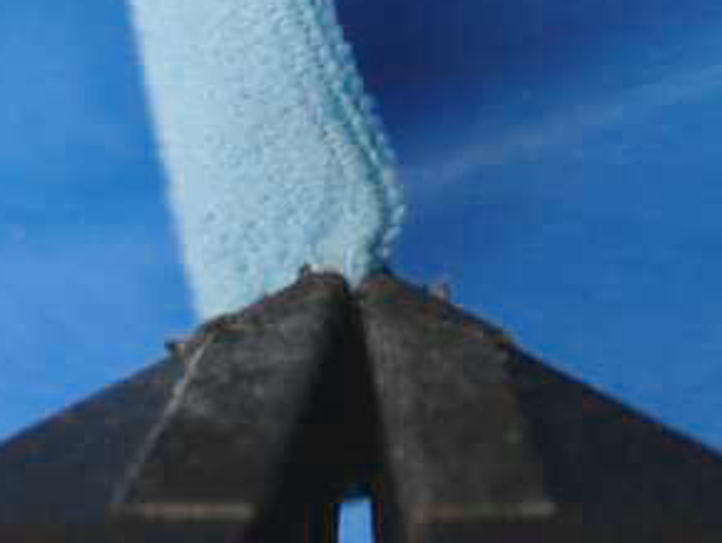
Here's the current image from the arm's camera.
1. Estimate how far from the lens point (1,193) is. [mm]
Looks like 315 mm.
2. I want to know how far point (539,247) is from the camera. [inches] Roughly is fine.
About 12 in.
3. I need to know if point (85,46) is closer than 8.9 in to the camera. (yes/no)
No
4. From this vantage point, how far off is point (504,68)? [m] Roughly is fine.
Estimated at 0.32 m.
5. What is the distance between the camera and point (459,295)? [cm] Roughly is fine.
31 cm from the camera.
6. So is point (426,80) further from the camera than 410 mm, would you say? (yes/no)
No
